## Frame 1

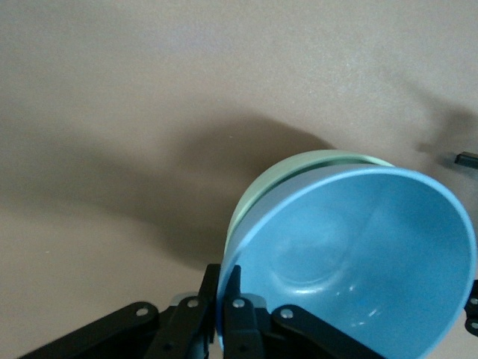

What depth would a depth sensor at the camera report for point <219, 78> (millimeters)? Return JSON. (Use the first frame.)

{"value_mm": 183}

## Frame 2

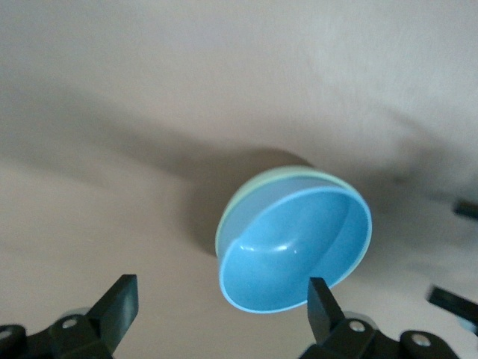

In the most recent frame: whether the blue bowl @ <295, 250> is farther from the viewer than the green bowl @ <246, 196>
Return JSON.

{"value": true}

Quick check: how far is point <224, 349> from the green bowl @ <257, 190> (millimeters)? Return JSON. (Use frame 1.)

{"value_mm": 80}

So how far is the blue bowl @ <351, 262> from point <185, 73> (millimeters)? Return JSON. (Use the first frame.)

{"value_mm": 155}

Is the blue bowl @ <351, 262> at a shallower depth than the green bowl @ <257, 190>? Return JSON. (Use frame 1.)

{"value": false}

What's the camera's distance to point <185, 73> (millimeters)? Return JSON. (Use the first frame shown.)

{"value_mm": 179}

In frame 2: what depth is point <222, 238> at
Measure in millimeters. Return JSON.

{"value_mm": 241}

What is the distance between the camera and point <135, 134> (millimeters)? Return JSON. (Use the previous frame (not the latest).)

{"value_mm": 191}

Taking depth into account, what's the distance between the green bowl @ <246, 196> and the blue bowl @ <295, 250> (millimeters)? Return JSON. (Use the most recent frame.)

{"value_mm": 89}

